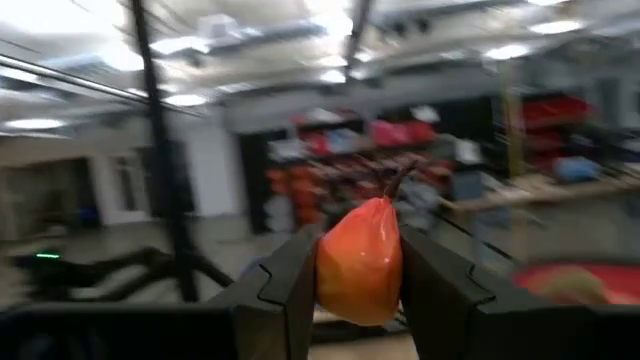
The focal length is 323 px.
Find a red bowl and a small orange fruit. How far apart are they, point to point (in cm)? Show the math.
Red bowl: at (575, 283), depth ≈ 33.6 cm
Small orange fruit: at (361, 261), depth ≈ 9.0 cm
Difference in the image plane ≈ 27.1 cm
Depth difference = 33.6 − 9.0 = 24.6 cm
Total distance = √(difference in the image plane² + depth difference²) = √(27.1² + 24.6²) = 36.6 cm
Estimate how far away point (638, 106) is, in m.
4.35
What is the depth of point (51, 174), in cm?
465.6
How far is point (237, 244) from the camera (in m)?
4.68
